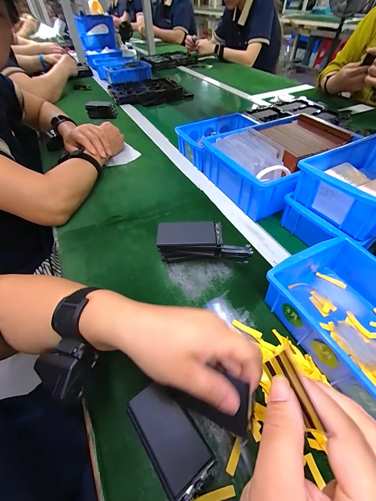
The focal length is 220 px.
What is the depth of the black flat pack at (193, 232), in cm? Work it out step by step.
Edge pixels: (157, 234), (221, 233)
Real span ~ 9.2 cm
Span in pixels = sqrt((221 - 157)**2 + (234 - 233)**2) = 64 px
Depth = focal length * real span / span in pixels = 220 * 9.2 / 64 = 31.6 cm
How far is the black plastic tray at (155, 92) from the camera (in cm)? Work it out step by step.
Edge pixels: (112, 98), (183, 87)
Real span ~ 30.2 cm
Span in pixels = sqrt((183 - 112)**2 + (98 - 87)**2) = 72 px
Depth = focal length * real span / span in pixels = 220 * 30.2 / 72 = 92.3 cm
